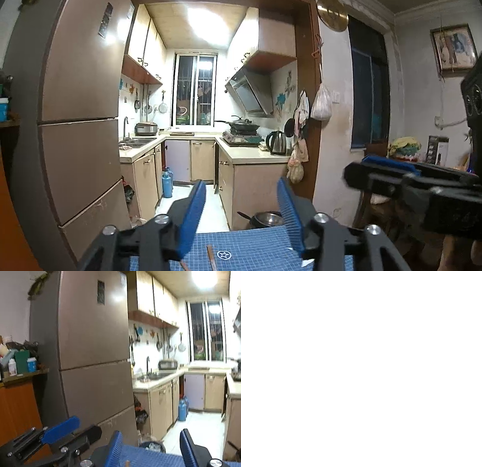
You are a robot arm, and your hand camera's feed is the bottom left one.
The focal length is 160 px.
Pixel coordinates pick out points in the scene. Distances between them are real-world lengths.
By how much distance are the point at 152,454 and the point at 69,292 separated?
0.901m

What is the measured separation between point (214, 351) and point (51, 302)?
3083mm

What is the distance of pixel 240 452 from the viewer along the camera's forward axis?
34.13 inches

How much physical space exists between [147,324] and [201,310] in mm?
1311

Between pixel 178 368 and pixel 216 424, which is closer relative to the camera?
pixel 216 424

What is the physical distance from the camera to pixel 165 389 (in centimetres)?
192.3

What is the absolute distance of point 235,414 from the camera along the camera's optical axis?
103.9 cm

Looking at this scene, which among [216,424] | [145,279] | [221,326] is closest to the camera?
[145,279]

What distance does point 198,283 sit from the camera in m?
2.122

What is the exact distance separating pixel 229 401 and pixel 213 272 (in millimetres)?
1839

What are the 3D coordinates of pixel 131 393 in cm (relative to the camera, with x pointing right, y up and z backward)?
(8.0, -18.3, -117.5)

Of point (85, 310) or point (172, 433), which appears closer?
point (85, 310)

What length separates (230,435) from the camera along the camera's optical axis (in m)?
1.073

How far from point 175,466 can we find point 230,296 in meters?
2.849

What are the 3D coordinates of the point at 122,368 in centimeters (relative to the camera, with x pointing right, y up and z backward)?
(1.8, 0.4, -110.5)

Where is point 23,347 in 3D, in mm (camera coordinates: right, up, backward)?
(-629, 158, -865)

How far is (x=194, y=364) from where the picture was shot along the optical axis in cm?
304.9

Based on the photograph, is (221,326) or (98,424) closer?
(98,424)

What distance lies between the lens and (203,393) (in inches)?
97.84

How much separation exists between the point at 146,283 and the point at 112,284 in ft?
3.701

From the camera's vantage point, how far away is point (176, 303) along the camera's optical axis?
2.936 meters

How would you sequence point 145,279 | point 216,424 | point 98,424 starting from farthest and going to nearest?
point 216,424, point 145,279, point 98,424

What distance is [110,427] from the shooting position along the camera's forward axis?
3.210 ft
